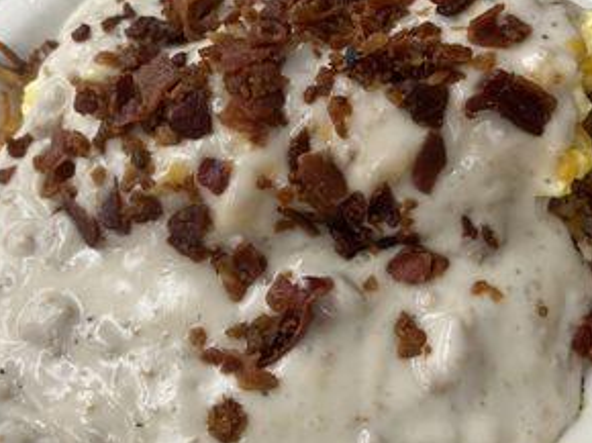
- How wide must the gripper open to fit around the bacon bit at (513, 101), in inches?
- It measures about 0.5 inches.
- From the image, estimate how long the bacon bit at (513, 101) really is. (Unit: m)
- Estimated 0.020 meters.
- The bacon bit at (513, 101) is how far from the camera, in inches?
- It's 15.5 inches away.
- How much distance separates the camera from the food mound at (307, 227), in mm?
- Around 402 millimeters.
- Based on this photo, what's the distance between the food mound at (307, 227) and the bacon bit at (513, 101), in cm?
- 6.4 centimeters
